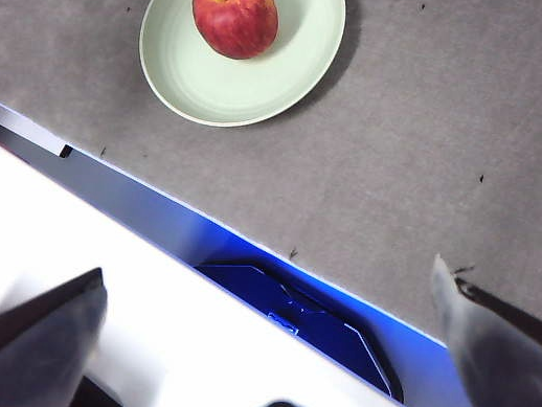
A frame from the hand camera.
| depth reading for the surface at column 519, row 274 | 35.5 centimeters |
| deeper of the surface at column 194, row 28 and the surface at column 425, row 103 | The surface at column 194, row 28 |
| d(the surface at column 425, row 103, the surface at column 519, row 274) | 15.6 centimeters |
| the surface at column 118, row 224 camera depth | 45.5 centimeters |
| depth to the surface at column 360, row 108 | 41.4 centimeters |
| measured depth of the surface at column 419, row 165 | 39.0 centimeters |
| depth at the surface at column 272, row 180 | 42.0 centimeters |
